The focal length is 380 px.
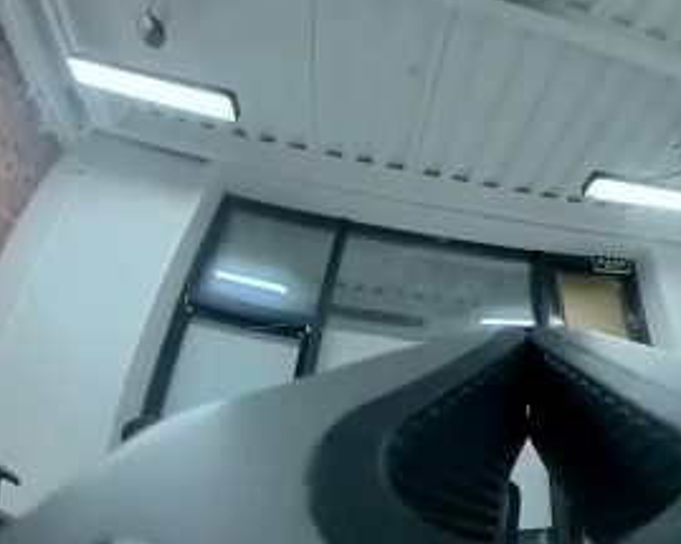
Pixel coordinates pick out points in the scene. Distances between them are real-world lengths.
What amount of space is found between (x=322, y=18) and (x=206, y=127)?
151.6 cm

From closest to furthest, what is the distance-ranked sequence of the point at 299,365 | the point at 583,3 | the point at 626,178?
the point at 583,3 < the point at 626,178 < the point at 299,365

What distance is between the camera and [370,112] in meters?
2.41

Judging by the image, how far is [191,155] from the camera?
3.05 m

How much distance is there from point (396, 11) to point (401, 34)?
0.464ft

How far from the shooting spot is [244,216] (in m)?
3.25

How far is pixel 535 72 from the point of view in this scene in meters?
1.72

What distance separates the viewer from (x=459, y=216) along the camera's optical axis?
2.83 m

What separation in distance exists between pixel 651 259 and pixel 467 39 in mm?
2497

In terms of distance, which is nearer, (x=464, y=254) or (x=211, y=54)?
(x=211, y=54)

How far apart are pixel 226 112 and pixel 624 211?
10.083 feet

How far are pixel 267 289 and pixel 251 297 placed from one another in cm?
11.6

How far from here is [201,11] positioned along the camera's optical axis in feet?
6.77

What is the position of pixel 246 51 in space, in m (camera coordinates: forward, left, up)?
(2.244, 0.668, 1.267)

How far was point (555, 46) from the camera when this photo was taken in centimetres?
153.3

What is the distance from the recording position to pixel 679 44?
1210 millimetres

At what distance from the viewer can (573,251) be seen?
9.529ft

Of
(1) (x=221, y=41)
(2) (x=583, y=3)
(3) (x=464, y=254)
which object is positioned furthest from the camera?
(3) (x=464, y=254)

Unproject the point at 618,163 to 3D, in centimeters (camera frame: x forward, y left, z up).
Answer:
(215.4, -193.8, 69.3)

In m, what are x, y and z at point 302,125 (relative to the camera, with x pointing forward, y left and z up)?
(2.702, 0.313, 0.993)

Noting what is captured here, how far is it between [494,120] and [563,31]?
889 millimetres

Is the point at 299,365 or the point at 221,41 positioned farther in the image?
the point at 299,365

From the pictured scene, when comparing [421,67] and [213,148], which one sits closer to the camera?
[421,67]
